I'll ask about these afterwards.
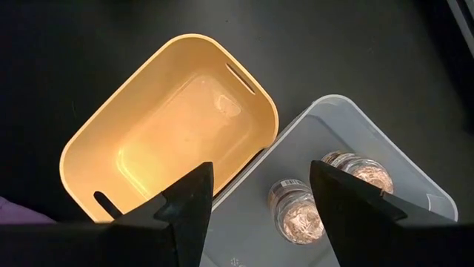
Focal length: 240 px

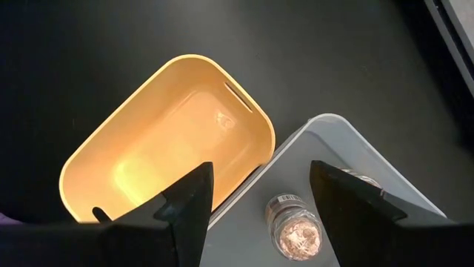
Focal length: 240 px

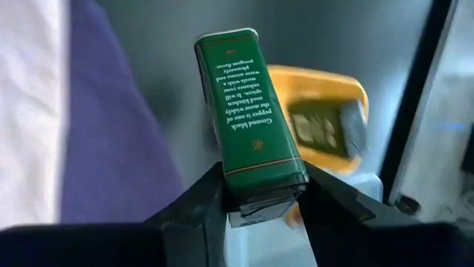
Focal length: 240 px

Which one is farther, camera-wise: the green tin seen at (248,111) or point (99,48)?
The more distant is point (99,48).
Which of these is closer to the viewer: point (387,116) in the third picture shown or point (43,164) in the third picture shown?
That would be point (43,164) in the third picture shown.
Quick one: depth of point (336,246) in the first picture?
8.4 cm from the camera.
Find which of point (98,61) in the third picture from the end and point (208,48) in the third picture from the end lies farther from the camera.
Point (98,61) in the third picture from the end sits farther back.
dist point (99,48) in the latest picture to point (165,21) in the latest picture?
Best guess: 6.6 cm.
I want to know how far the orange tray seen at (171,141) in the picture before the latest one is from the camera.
That's 23.8 cm.
